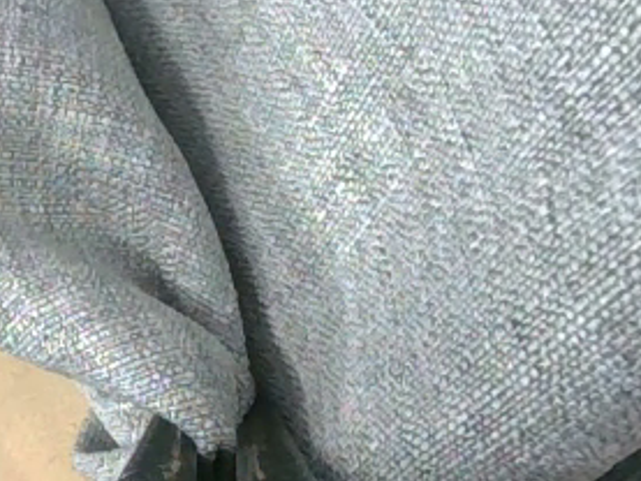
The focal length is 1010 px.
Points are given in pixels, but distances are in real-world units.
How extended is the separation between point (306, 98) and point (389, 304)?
2.8 cm

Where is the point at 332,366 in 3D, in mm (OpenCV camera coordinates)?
(1, 16, 127)

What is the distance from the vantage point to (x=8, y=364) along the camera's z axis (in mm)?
240

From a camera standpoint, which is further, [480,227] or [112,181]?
[112,181]

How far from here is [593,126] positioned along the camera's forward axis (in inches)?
3.55

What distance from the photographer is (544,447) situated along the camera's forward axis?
9.8 cm

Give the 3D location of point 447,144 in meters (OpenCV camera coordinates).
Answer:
(0.013, -0.010, 0.107)

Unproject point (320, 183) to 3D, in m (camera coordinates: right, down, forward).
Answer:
(0.000, -0.007, 0.125)

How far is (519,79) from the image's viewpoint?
97mm

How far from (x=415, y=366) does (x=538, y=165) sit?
0.091 feet

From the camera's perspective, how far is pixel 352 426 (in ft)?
0.395

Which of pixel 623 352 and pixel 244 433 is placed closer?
pixel 623 352

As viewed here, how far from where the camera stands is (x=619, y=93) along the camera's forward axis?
8.8 centimetres

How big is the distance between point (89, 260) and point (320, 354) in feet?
0.111

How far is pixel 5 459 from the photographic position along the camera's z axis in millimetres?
255

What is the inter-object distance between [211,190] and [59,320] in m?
0.030

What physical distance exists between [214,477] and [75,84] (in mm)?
58

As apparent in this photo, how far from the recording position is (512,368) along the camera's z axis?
99 millimetres

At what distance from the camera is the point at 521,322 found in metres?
0.099

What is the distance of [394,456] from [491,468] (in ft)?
0.046
